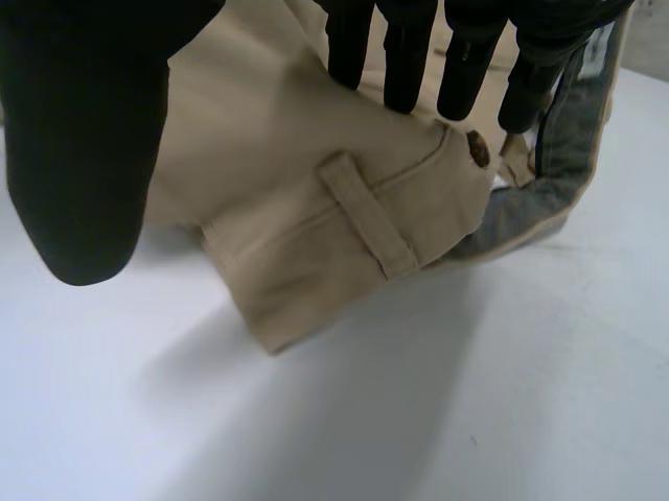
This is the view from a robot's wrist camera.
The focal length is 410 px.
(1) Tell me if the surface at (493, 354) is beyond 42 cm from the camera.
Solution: No
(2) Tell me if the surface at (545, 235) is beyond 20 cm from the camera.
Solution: Yes
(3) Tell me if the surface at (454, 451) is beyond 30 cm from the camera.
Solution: No
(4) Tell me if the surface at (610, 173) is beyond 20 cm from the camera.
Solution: Yes
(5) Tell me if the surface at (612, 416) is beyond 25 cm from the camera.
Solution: No
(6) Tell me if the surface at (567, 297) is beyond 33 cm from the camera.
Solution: No
